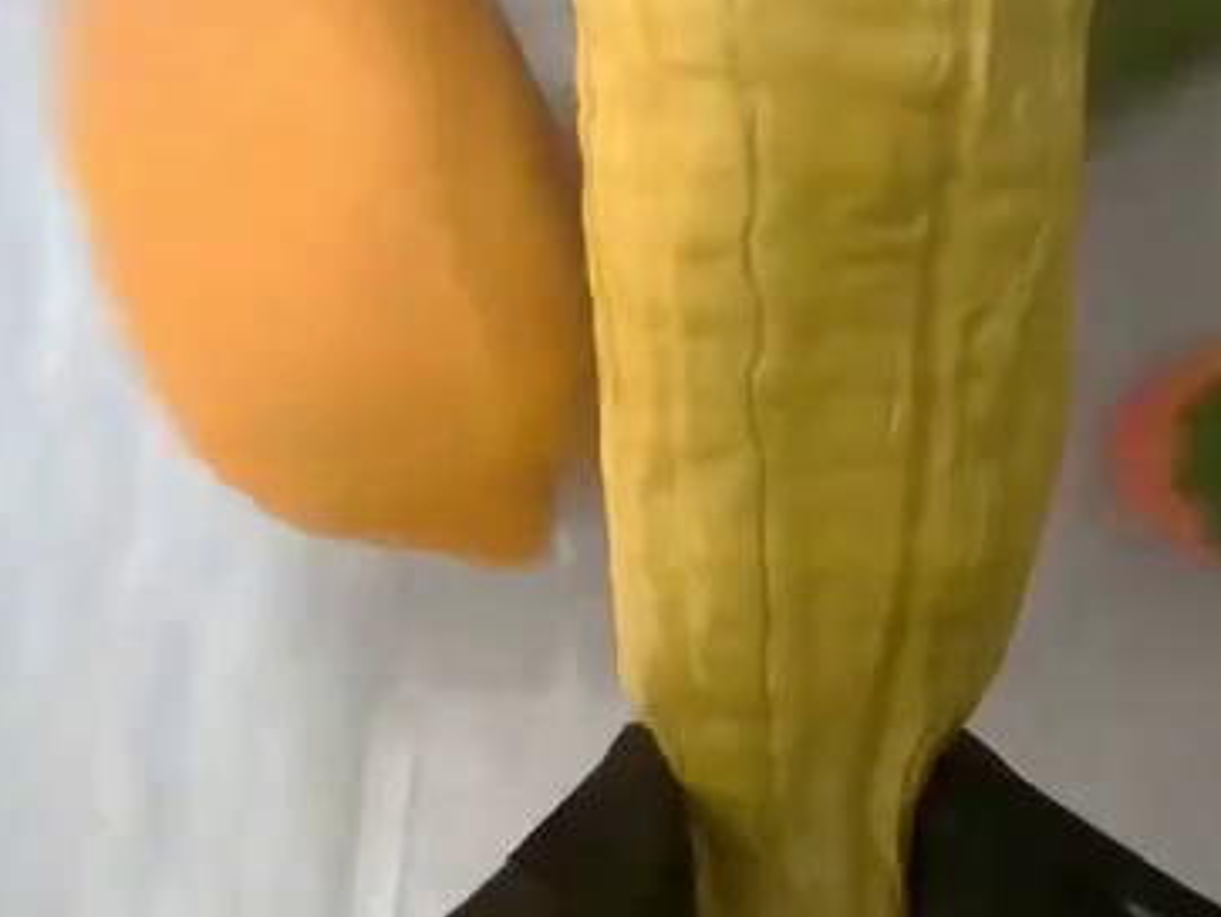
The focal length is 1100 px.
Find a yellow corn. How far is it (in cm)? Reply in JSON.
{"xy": [831, 112], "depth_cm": 7.1}
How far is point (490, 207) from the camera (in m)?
0.112
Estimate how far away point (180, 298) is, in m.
0.115
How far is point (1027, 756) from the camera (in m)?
0.164
